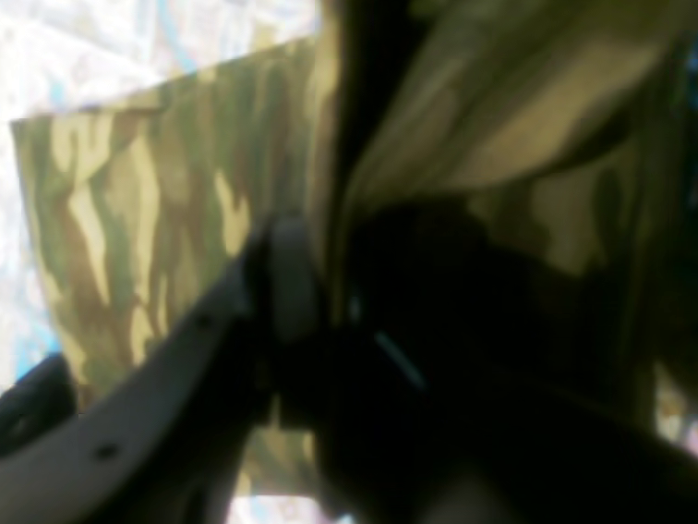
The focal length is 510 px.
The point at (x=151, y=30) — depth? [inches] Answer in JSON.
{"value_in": 8.8}
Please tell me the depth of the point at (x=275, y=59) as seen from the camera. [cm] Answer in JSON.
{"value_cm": 20.0}
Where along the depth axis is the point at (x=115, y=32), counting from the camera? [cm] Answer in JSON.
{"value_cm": 22.9}
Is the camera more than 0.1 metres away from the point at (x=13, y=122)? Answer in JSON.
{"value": true}
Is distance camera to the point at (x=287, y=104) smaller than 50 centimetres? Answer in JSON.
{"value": true}
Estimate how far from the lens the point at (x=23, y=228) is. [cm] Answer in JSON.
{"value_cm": 27.7}
